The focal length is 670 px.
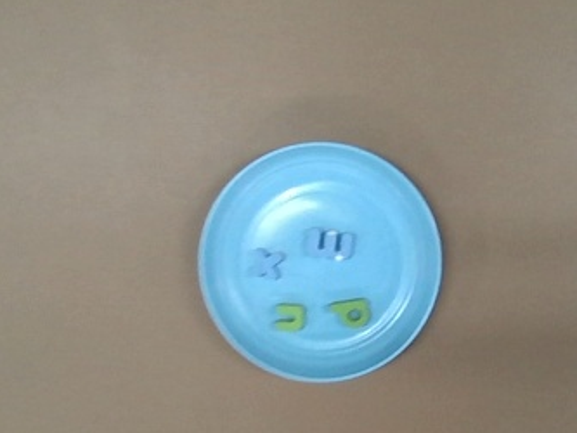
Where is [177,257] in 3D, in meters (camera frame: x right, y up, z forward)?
(-0.095, -0.036, 0.587)

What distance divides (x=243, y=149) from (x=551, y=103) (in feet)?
0.852

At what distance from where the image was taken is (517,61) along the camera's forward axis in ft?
1.824

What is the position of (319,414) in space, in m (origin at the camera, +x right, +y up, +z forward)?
(0.028, -0.178, 0.586)

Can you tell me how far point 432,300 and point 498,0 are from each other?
0.249 metres

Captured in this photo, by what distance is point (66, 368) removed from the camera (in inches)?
23.69

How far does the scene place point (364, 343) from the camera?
22.27 inches

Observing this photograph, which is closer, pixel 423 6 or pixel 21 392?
pixel 423 6

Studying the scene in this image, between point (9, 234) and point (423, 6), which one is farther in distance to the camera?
point (9, 234)

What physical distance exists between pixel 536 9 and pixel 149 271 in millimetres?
389

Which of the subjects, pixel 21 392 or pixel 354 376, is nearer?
pixel 354 376

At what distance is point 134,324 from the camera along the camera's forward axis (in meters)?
0.594

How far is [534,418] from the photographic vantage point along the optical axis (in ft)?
1.870

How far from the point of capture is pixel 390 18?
56.2 cm

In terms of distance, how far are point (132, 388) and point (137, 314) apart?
0.225ft

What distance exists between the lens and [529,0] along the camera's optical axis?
21.76 inches

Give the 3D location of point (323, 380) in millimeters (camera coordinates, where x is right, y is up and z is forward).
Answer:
(29, -139, 559)

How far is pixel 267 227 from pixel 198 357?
13.2 cm

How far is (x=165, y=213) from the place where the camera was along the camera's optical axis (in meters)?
0.586

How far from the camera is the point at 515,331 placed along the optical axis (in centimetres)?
56.7

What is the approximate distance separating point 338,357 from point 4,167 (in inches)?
12.90
